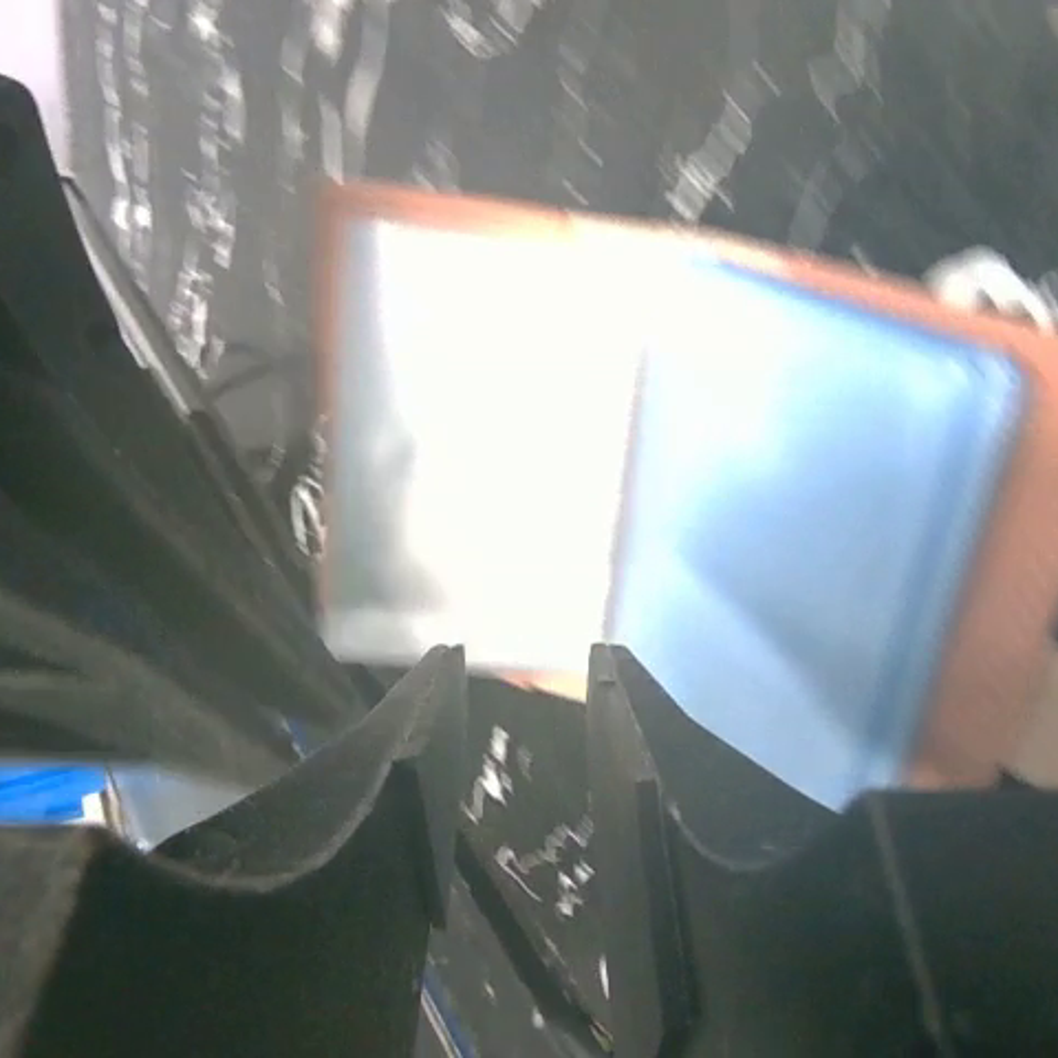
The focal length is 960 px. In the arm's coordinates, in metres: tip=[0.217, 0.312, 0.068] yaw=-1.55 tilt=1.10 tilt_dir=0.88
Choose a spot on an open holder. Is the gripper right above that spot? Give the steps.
Open holder: pixel (803, 508)
Going straight down, the gripper lands at: (719, 611)
Offset right in the picture ≈ 0.017 m
Offset up in the picture ≈ 0.022 m
Picture right, in the arm's axes = (cos(yaw), sin(yaw)) = (cos(-1.55), sin(-1.55)) = (0.021, -1.000)
Picture up, in the arm's axes = (-sin(yaw), cos(yaw)) = (1.000, 0.021)
Move = offset right · picture right + offset up · picture up = 0.017 · (0.021, -1.000) + 0.022 · (1.000, 0.021) = (0.022, -0.017) m
New position = tip + move = (0.217, 0.312) + (0.022, -0.017) = (0.239, 0.295) m
Length of the move = √(0.022² + (-0.017)²) = 0.028 m
Lined up (within 0.02 m)? 0.028 ≥ 0.02, so no
